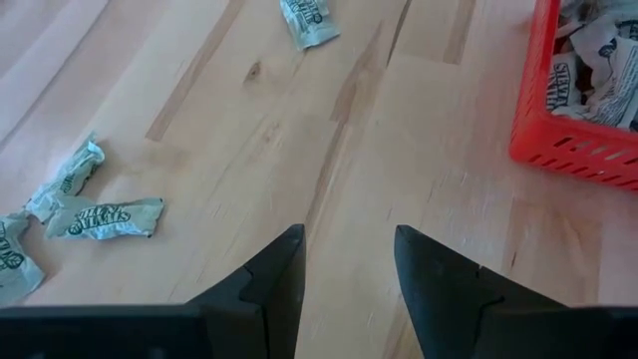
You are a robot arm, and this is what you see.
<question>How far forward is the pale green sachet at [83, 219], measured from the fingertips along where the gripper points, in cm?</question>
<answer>5.8 cm</answer>
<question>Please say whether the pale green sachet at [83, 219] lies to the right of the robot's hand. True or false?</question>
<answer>False</answer>
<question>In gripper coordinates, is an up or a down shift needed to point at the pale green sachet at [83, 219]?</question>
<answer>Down</answer>
